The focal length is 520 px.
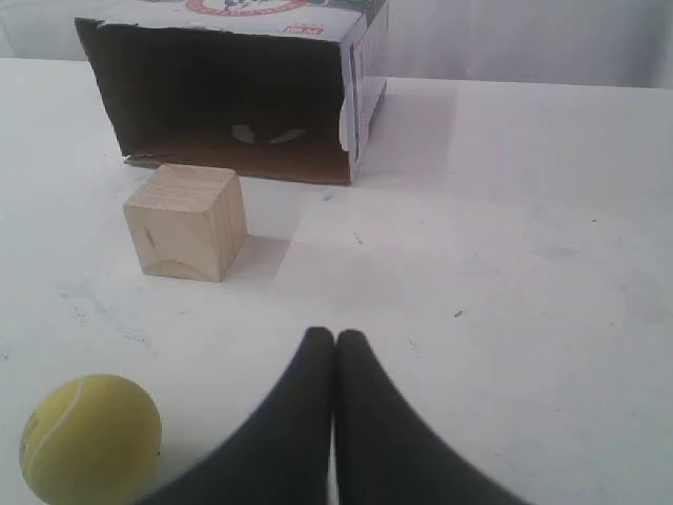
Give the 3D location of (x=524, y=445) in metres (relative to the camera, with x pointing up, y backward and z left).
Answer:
(-0.110, -0.268, -0.097)

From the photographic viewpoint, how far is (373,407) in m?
0.083

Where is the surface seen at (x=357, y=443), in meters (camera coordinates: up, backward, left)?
(-0.030, -0.074, -0.003)

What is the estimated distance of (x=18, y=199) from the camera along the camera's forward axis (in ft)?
1.607

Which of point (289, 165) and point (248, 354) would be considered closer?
point (248, 354)

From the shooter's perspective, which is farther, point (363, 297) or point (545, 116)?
point (545, 116)

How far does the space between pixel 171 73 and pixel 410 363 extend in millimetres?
413

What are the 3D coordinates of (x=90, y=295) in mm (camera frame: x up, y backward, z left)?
(-47, -375, 175)

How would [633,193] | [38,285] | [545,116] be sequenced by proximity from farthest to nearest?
[545,116] → [633,193] → [38,285]

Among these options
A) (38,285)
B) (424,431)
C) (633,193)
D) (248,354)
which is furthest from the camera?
(633,193)

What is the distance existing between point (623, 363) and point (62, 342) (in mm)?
347

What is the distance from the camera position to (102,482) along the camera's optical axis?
22.4cm

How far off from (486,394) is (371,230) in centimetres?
17.1

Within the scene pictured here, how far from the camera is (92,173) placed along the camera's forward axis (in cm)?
52.7

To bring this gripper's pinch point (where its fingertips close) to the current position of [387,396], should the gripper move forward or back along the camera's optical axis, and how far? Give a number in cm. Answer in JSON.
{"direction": "back", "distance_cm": 3.2}

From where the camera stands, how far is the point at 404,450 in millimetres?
71

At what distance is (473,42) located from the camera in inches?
29.09

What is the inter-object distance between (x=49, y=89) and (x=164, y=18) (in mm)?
393

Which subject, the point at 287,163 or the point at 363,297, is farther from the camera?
the point at 287,163

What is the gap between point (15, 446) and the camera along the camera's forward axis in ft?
0.913

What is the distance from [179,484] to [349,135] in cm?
41.7

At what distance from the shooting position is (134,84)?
19.91 inches

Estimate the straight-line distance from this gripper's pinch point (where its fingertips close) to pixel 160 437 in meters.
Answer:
0.173

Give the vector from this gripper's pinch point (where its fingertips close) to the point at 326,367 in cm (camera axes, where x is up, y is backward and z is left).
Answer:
(0.7, 2.4, 0.1)

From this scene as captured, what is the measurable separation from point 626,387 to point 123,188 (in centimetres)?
43.8

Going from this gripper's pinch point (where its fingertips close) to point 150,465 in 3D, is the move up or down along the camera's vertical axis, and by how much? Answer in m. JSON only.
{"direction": "down", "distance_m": 0.078}

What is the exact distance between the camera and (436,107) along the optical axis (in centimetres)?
62.9
